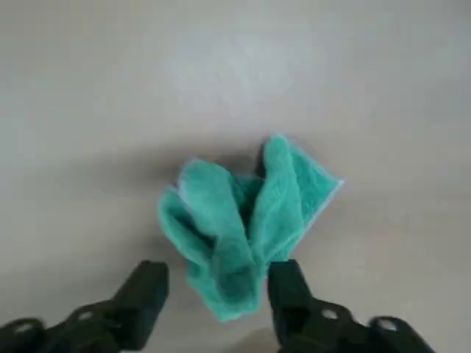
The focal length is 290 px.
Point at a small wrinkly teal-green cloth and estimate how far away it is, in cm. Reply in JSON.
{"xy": [231, 223], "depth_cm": 18.7}
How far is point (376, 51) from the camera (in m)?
0.218
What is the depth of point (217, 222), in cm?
18.7
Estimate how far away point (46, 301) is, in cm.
24.3
